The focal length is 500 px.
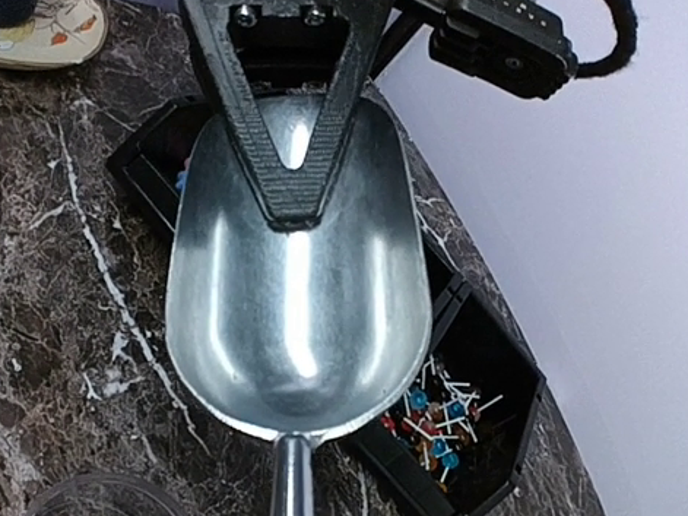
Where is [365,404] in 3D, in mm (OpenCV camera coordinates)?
(6, 37, 124)

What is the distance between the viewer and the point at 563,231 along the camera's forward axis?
61.5 cm

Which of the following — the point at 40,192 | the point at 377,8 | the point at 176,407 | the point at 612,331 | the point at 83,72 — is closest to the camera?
the point at 377,8

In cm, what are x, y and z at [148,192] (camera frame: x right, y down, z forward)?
(-13.3, -4.6, 32.2)

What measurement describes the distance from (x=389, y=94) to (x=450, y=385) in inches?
22.50

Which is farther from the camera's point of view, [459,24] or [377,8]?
[459,24]

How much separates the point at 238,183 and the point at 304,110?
0.100 ft

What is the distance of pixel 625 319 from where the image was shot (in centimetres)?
54.9

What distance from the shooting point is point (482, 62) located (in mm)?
174

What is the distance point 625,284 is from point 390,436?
409mm

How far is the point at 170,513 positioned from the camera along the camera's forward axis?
0.24 metres

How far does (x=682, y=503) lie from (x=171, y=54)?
800mm

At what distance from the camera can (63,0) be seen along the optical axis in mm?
426

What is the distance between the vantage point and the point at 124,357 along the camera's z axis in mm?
279

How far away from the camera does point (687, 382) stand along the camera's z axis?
19.08 inches

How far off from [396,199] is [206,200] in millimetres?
58

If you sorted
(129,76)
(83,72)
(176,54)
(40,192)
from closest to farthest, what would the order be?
(40,192) < (83,72) < (129,76) < (176,54)

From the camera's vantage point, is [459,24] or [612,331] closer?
[459,24]

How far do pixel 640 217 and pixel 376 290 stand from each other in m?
0.54

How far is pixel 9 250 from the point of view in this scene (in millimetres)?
266

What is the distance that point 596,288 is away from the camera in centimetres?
57.8

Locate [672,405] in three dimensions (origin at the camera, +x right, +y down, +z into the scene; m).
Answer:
(0.397, 0.168, 0.494)
